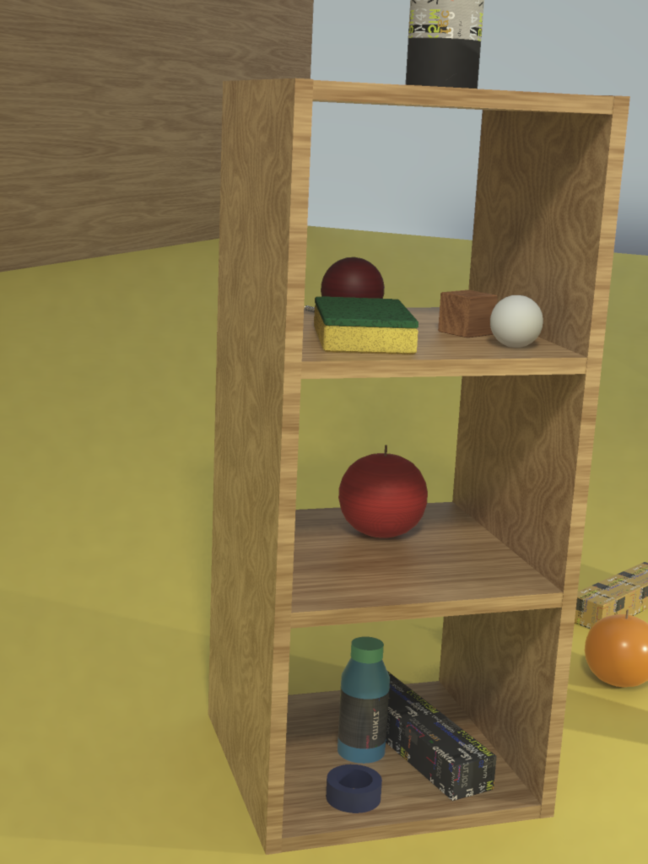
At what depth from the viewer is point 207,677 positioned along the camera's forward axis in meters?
1.314

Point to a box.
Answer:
[437,745]

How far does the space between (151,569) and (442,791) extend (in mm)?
635

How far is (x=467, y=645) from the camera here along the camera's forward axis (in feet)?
4.016

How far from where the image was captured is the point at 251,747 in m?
1.049

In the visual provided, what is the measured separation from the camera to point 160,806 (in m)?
1.071

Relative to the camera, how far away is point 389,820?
104.2 cm

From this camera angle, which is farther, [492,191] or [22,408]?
[22,408]

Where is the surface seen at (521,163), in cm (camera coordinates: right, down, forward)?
(17.4, -23.7, 107.7)

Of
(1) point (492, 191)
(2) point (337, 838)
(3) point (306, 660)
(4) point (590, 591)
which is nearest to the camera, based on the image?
(2) point (337, 838)

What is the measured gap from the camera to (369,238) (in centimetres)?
594.1

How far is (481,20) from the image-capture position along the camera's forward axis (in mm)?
988

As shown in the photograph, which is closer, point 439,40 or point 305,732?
point 439,40

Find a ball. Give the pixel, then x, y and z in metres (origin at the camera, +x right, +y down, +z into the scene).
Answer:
(353, 279), at (0.025, -0.132, 1.055)

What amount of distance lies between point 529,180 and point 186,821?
62.9 cm

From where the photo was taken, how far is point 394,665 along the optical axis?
1365 millimetres

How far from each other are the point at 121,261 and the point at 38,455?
268.0 cm

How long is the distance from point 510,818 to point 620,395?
182.7cm

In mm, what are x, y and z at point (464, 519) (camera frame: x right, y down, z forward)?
(138, 86, 1199)
